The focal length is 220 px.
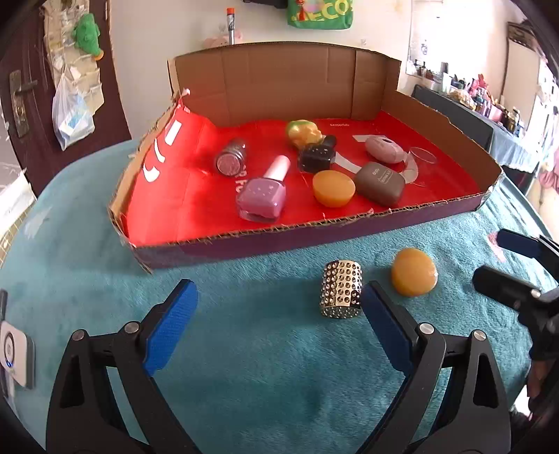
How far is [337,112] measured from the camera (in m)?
0.329

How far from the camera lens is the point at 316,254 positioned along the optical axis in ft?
0.505

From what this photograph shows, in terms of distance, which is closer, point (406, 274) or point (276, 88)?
point (406, 274)

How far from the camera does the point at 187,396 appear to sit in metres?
0.083

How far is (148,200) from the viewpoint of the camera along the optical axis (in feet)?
0.481

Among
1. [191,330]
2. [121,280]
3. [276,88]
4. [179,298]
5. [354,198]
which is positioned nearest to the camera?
[179,298]

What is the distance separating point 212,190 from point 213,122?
0.556 ft

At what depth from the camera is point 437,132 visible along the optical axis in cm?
22.0

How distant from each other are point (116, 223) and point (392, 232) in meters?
0.203

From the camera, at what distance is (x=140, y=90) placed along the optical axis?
2.843ft

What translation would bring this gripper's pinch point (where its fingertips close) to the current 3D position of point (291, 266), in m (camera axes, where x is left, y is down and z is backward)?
(-0.010, -0.005, -0.017)

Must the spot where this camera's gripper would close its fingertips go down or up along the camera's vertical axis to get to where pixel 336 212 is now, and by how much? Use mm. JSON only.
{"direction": "up", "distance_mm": 44}

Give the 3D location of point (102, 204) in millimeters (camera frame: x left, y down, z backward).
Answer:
(215, -23, -200)

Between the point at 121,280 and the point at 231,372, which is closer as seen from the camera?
the point at 231,372

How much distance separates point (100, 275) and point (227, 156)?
0.540 feet

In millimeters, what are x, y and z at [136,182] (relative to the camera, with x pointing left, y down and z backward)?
(99, -28, -126)

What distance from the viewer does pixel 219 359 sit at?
0.102m

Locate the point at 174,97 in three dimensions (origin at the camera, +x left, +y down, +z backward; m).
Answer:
(0.141, -0.171, -0.233)

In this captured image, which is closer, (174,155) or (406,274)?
(406,274)

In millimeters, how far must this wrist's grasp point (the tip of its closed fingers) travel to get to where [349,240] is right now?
67

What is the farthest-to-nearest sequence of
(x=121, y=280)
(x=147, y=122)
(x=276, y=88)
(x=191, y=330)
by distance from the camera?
(x=147, y=122) → (x=276, y=88) → (x=121, y=280) → (x=191, y=330)

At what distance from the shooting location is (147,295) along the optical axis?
12.7 centimetres

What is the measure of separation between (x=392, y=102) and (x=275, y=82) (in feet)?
0.673

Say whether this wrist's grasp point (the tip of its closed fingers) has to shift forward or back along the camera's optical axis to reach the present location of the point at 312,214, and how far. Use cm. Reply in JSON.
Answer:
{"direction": "forward", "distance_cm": 4.6}

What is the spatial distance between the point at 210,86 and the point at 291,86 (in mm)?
124

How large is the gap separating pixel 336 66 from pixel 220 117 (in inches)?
8.01

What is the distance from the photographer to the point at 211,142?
26.5 cm
